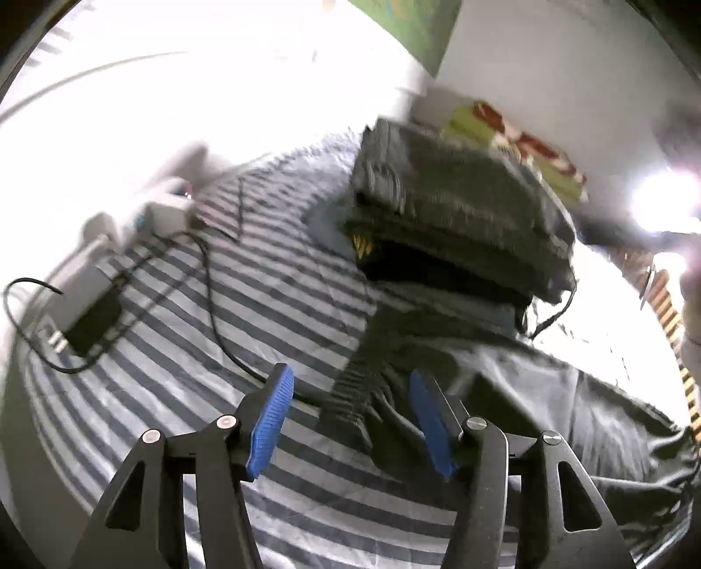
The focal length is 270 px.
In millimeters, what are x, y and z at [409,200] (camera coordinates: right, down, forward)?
(53, -87, 229)

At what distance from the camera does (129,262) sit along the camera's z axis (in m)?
0.221

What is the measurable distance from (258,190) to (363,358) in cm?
29.3

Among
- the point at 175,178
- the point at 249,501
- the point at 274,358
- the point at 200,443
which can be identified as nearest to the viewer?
the point at 200,443

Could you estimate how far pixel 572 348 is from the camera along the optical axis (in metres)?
0.265

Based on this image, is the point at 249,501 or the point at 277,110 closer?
the point at 249,501

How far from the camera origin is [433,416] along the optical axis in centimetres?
8.5

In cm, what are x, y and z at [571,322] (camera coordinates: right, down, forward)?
(33.3, 3.9, 30.4)

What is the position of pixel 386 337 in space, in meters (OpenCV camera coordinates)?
(0.029, 0.034, 0.217)

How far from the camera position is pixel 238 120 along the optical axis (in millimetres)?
366

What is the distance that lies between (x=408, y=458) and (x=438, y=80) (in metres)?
1.523

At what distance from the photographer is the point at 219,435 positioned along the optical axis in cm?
6.5

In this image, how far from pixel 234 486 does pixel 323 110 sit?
2.368 ft

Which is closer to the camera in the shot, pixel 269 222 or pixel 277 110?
pixel 269 222

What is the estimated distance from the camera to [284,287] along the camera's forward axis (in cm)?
23.7

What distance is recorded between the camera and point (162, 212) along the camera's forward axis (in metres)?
0.242

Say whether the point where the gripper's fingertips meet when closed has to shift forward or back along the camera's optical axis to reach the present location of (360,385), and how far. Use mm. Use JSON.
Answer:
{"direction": "forward", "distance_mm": 53}

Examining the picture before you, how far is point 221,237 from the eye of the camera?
0.876 feet

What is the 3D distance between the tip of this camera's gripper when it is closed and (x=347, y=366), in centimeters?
6.7

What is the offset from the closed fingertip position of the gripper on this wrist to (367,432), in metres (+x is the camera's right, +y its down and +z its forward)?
(0.011, 0.055, 0.031)

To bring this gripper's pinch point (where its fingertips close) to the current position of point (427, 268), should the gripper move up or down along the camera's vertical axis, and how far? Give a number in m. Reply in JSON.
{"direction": "up", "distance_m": 0.062}

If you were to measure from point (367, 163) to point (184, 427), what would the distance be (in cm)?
27.0

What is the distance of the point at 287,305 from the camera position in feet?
0.736

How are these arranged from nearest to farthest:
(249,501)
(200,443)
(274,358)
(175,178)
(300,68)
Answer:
(200,443), (249,501), (274,358), (175,178), (300,68)

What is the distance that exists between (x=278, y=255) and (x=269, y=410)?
203 mm

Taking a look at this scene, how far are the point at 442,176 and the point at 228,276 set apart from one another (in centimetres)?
23.1

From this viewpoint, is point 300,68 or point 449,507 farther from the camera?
point 300,68
